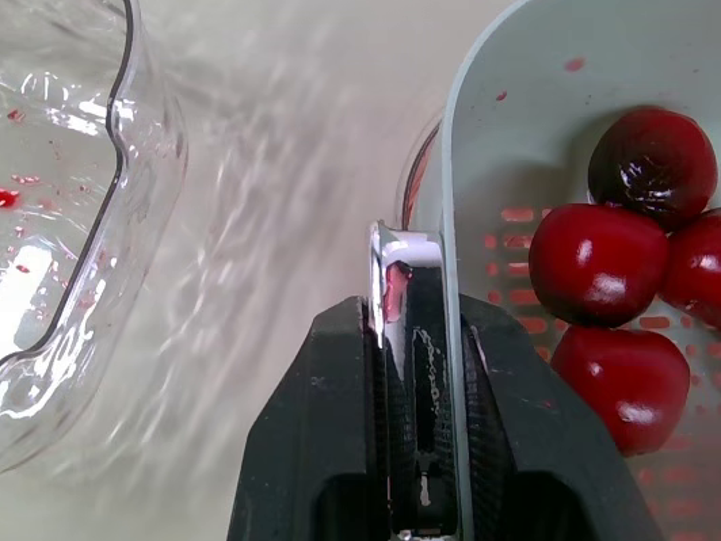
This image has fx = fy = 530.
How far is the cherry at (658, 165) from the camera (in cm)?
12.4
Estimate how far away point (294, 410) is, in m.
0.064
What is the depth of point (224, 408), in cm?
17.6
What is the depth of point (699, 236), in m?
0.126
